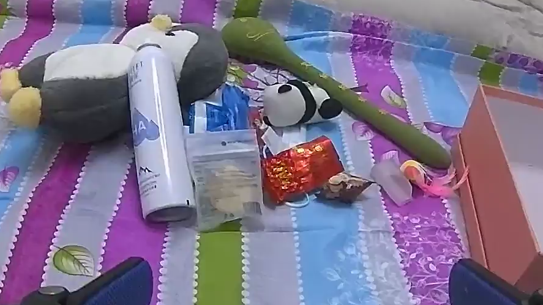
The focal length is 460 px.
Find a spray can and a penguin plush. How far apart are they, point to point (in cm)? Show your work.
Spray can: pixel (160, 140), depth ≈ 47.9 cm
Penguin plush: pixel (101, 79), depth ≈ 50.3 cm
Offset across the image ≈ 11.2 cm
Depth offset = 50.3 - 47.9 = 2.4 cm
Total distance = √(offset across the image² + depth offset²) = √(11.2² + 2.4²) = 11.5 cm
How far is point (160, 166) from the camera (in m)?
0.47
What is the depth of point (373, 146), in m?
0.63
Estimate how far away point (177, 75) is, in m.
0.57
